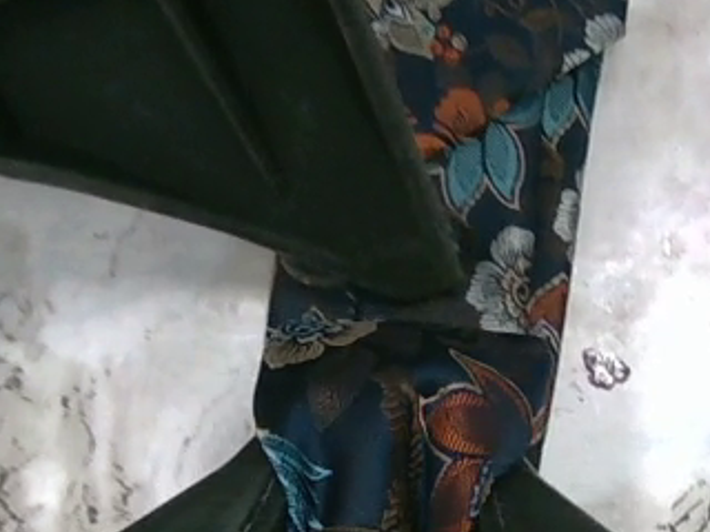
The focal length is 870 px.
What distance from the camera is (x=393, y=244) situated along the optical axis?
0.154 metres

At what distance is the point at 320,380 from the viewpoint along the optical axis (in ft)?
0.510

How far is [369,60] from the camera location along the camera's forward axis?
129 mm

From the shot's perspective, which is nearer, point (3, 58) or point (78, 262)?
point (3, 58)

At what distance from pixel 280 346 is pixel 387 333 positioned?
0.020 metres

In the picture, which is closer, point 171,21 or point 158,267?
point 171,21

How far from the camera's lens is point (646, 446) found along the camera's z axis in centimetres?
16.5

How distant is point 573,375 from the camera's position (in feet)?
0.554

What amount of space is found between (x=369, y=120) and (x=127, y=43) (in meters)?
0.037

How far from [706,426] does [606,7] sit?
89 millimetres

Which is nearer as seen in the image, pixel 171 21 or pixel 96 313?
pixel 171 21

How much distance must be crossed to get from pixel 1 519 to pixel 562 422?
10.8cm

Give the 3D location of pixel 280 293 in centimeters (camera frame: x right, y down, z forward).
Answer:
(-1.4, 0.6, 17.1)

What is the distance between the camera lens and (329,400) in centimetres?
15.0

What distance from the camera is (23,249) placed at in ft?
0.583

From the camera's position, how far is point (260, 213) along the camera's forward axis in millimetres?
149

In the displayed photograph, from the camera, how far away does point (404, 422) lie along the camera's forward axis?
0.481ft

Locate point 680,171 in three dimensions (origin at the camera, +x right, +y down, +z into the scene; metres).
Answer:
(0.068, -0.020, 0.179)

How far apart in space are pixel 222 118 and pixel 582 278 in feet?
0.262

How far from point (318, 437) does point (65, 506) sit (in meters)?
0.068

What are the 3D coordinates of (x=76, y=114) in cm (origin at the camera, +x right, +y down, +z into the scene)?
(-4.2, -2.3, 13.6)
